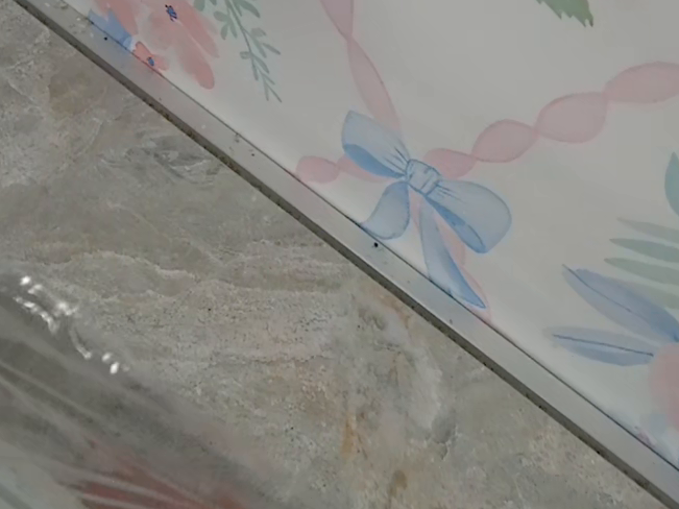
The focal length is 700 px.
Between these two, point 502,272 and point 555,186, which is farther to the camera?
point 502,272

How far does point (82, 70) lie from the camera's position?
1.962 ft

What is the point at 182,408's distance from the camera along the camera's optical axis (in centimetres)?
48.7

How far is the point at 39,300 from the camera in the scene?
50.5cm

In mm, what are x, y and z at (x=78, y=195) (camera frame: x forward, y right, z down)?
(545, -185, -43)

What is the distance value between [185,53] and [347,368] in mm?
277

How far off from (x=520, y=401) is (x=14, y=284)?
0.359 metres

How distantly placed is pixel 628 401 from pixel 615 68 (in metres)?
0.269

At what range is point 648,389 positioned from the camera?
504mm

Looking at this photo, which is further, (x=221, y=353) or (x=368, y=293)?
(x=368, y=293)

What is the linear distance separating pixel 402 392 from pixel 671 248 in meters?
0.210

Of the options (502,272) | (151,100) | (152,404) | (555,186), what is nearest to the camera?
(555,186)

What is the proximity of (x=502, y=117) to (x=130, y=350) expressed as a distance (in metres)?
0.283

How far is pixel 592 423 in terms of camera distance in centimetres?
53.4

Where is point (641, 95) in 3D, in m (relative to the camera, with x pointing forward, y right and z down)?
(0.359, 0.166, -0.081)

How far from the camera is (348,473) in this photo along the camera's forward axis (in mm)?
483

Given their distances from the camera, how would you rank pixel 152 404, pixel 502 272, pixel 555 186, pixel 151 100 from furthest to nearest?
pixel 151 100 > pixel 502 272 > pixel 152 404 > pixel 555 186

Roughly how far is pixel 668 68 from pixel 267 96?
319mm

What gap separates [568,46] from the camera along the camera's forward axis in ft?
1.208

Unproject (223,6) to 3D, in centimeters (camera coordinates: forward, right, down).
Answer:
(52.6, -8.4, -17.4)

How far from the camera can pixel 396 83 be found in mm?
469

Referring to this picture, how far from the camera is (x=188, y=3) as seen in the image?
0.549 m
